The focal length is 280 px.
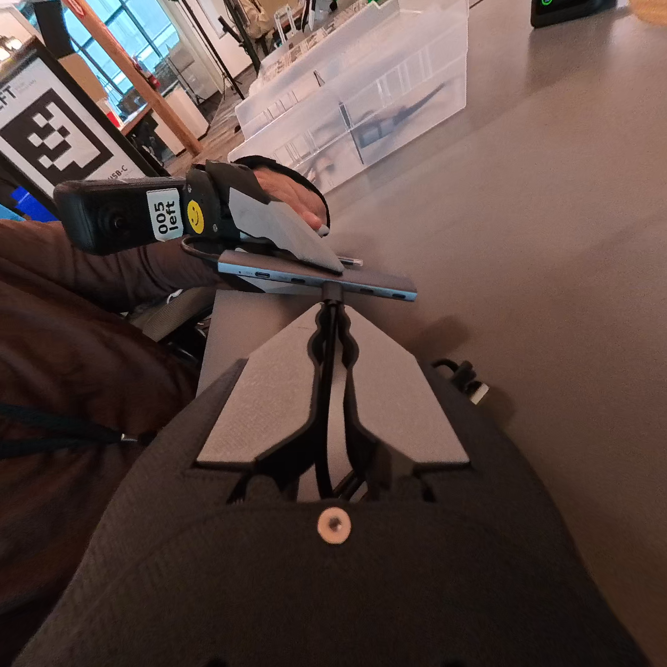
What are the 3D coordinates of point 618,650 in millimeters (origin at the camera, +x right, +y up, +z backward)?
(41, -45, -40)

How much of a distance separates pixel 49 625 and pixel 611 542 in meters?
0.179

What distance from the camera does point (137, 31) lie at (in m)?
4.626

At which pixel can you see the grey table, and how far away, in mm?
[541,252], 195 mm

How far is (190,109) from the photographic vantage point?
4.709 m

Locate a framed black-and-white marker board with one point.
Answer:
(54, 137)

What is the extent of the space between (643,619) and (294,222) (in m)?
0.234

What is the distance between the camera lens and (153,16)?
4600 millimetres

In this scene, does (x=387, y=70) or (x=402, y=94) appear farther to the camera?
(x=402, y=94)

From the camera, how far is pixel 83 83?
1.732 meters

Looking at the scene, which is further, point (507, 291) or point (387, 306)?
point (387, 306)

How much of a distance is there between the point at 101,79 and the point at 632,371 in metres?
6.778

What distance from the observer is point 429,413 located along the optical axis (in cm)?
7.6

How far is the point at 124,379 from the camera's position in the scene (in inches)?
13.92

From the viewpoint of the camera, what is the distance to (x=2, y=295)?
0.295 m

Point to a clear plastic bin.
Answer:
(361, 108)

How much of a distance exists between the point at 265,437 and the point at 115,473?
0.340 meters

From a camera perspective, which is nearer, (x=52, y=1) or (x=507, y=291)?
(x=507, y=291)

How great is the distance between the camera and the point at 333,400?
8.26 inches

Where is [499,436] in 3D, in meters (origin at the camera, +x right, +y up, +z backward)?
(0.042, -0.026, -0.070)
